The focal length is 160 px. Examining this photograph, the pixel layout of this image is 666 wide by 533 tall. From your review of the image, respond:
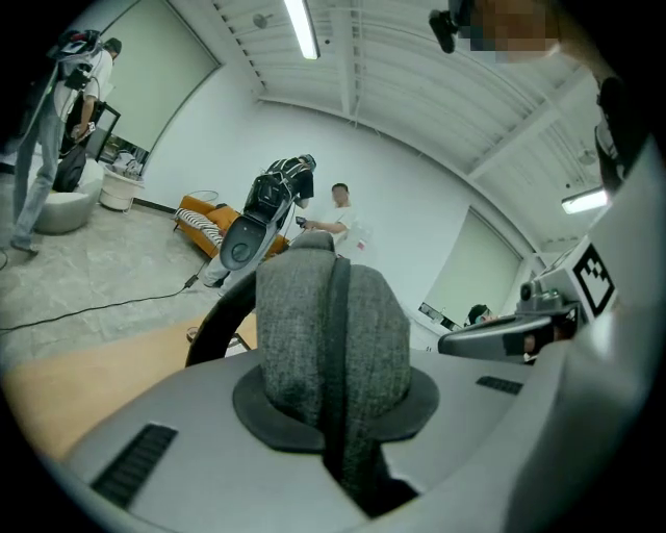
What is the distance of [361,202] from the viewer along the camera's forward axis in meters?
1.790

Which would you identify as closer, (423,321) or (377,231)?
(423,321)

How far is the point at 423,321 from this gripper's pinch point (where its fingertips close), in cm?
163.3

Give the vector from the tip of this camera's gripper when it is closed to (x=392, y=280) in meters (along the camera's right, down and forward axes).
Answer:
(0.710, 0.157, 1.633)

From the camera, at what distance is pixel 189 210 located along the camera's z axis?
1513mm

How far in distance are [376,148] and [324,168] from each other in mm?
745

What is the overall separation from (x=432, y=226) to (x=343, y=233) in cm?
110.5

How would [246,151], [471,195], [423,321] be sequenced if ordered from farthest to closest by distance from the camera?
[246,151], [471,195], [423,321]

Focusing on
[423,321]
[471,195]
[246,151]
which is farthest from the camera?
[246,151]

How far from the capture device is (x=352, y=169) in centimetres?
180.1

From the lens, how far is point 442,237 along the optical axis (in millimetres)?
1662

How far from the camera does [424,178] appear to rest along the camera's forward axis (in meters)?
1.685

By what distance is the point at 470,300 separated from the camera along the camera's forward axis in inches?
64.44

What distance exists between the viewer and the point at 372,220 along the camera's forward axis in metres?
1.776

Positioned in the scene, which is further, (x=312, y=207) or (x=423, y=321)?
(x=312, y=207)

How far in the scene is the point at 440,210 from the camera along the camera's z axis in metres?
1.662

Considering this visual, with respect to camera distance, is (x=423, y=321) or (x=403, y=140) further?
(x=403, y=140)

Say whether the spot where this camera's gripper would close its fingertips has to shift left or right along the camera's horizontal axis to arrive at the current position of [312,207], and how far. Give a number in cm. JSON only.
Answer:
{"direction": "left", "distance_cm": 23.2}

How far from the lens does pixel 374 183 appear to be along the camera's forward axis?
1.769 meters

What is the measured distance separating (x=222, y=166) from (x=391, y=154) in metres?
2.615

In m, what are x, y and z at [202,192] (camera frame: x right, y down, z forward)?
(-2.183, -1.198, 2.096)

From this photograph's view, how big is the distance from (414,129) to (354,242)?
171.8cm

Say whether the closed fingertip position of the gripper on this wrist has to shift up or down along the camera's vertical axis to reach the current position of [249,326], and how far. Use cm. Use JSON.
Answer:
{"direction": "down", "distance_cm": 19.6}

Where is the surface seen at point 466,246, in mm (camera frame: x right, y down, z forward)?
(1744, -209, 1644)

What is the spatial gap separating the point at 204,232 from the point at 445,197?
9.362 ft

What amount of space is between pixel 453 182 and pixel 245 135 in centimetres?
324.1

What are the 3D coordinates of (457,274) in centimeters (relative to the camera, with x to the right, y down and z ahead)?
(159.4, 15.0, 166.6)
